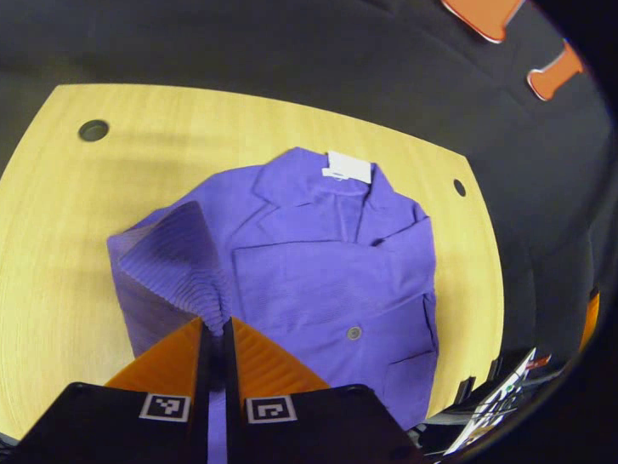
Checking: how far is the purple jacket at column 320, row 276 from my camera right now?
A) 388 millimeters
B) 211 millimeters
A)
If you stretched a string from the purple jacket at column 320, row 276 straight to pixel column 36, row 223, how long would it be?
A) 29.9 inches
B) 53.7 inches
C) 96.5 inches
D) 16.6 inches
D)
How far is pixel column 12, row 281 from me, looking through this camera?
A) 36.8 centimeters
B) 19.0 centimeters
B)
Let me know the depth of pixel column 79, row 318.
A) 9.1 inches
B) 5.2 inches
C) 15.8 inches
A)
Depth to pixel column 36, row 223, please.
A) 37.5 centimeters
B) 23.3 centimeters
B)
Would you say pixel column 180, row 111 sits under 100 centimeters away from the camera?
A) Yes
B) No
A)
